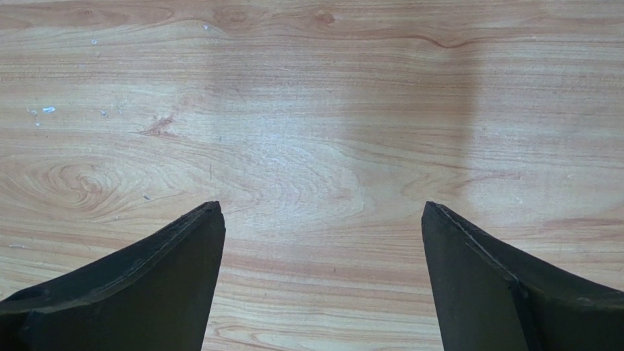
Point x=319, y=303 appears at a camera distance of 254 millimetres.
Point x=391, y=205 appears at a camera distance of 228 millimetres.
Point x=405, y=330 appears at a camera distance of 246 millimetres.
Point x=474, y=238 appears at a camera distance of 106 millimetres.
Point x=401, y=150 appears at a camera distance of 220 millimetres.
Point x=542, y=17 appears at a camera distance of 189 millimetres.
